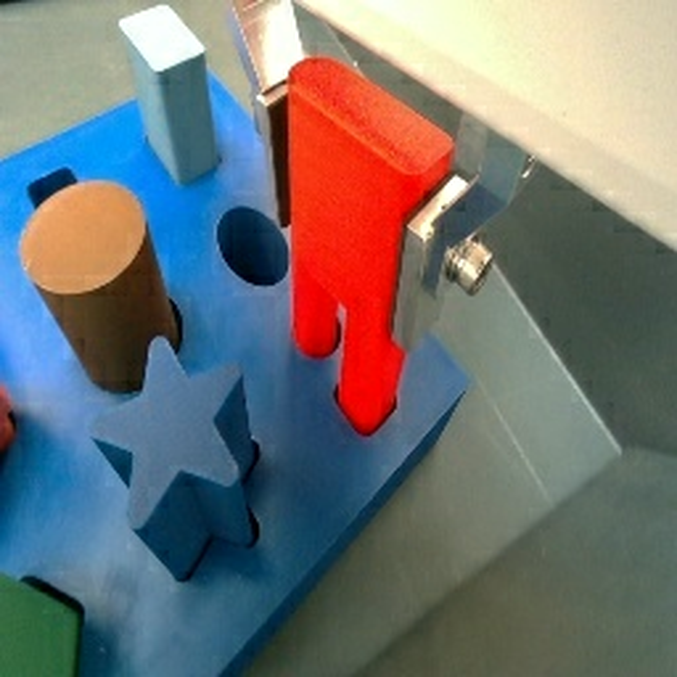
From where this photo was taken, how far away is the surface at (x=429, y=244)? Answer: 0.103 meters
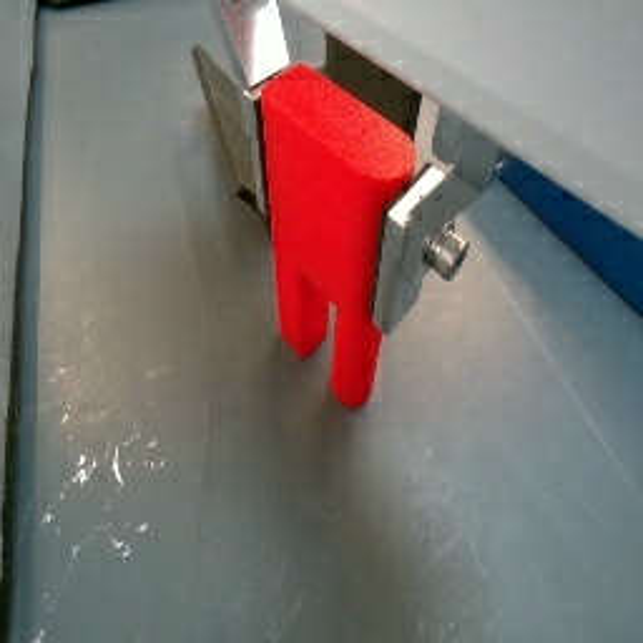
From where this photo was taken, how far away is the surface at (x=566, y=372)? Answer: 0.193 meters
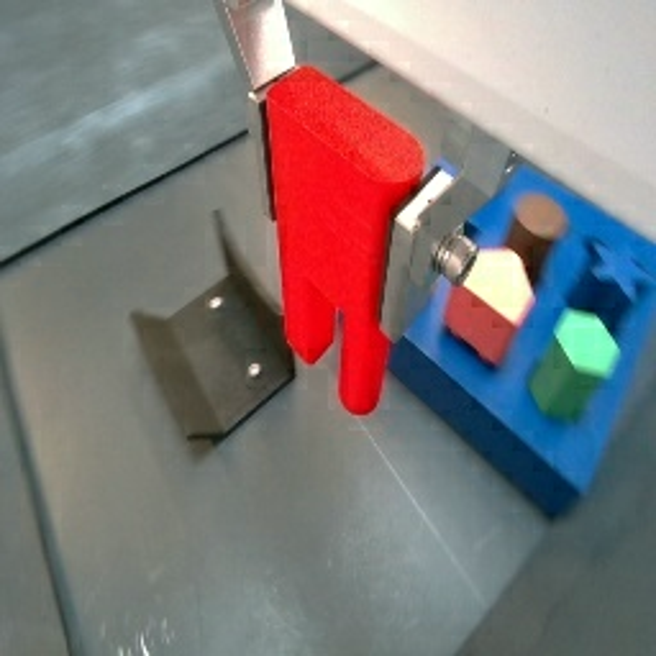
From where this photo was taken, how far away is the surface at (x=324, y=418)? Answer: 0.360 meters
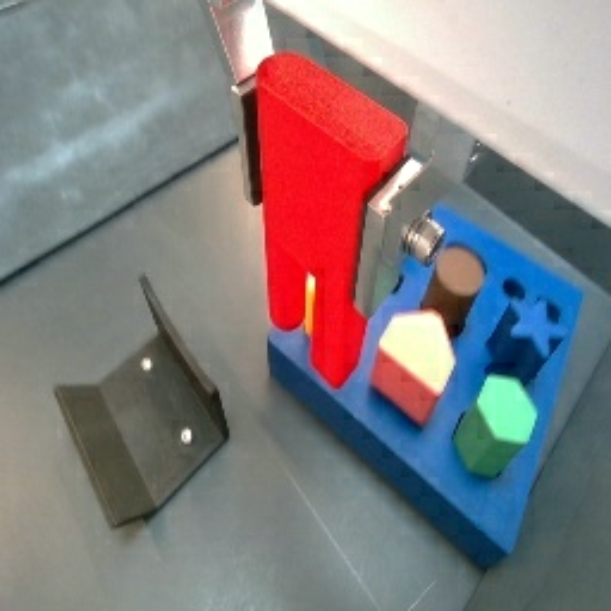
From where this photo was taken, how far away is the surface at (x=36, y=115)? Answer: 0.444 meters
